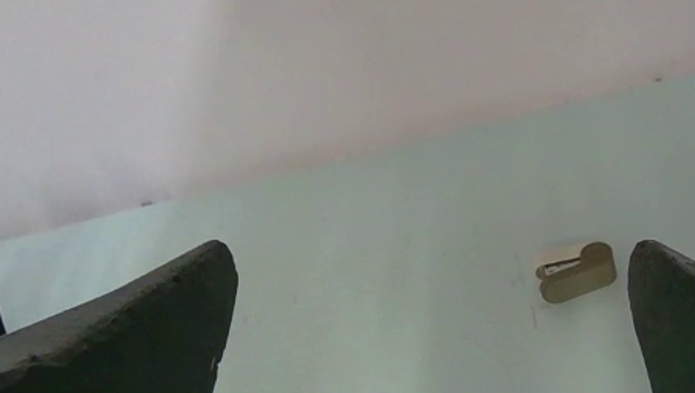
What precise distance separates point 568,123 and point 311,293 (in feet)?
1.090

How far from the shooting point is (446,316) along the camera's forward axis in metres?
0.564

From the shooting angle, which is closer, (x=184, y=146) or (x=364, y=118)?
(x=364, y=118)

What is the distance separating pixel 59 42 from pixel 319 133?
0.316 metres

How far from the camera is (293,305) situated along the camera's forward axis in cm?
64.7

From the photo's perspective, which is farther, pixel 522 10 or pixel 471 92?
pixel 471 92

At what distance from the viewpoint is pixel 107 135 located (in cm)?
88.4

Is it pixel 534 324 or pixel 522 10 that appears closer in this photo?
pixel 534 324

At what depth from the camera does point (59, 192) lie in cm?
95.6

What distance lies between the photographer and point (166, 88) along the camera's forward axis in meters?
0.831

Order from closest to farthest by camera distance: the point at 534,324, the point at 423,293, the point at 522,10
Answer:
the point at 534,324 < the point at 423,293 < the point at 522,10

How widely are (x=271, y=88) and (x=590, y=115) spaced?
0.373 metres

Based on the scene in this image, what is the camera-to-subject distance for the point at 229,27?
2.526ft

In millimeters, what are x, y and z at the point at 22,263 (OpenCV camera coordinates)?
(-410, 85, 907)

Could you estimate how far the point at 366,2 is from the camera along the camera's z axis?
0.730 metres

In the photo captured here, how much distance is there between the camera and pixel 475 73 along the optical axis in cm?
76.3

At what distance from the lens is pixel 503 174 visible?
68.2 cm

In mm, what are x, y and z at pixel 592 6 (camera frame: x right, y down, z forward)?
(268, -208, 698)

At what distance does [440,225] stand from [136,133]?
43.2 cm

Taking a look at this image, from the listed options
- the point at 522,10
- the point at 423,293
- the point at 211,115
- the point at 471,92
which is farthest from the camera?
the point at 211,115

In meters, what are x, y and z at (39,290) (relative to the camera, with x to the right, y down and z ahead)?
(-0.361, 0.110, 0.841)

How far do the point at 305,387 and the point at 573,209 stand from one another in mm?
286
